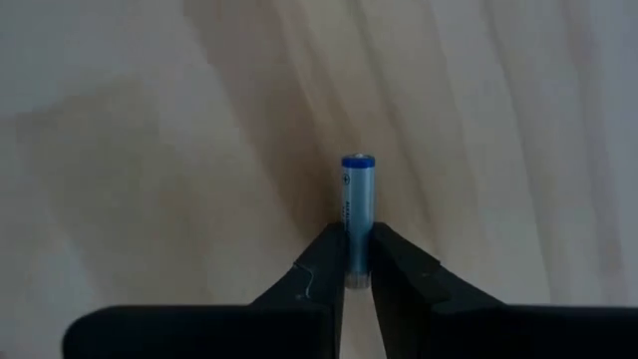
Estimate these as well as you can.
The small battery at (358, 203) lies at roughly 9.8 cm from the camera.
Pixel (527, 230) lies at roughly 11.5 cm from the camera.
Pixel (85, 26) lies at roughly 9.8 cm from the camera.
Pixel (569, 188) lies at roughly 11.2 cm from the camera.
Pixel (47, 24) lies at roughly 9.7 cm from the camera.
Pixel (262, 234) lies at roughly 11.3 cm from the camera.
